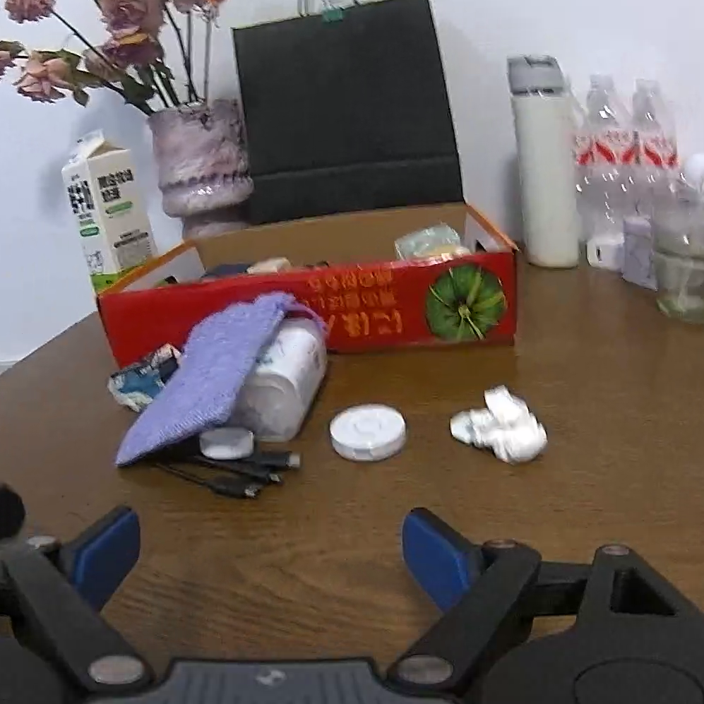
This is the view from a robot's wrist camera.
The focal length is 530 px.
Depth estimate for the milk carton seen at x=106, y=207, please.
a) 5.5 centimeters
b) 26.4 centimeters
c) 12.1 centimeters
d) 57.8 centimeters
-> d
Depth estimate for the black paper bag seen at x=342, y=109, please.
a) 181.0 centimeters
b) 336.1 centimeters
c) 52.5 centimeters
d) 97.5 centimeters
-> c
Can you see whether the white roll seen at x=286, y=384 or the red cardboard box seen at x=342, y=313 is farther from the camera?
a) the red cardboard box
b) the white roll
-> a
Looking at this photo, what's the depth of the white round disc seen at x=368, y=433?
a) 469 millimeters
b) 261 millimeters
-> b
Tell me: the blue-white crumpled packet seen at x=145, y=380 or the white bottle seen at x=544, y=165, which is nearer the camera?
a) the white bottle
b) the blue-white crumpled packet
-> b
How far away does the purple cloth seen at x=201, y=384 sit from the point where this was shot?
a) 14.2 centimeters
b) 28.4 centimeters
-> b
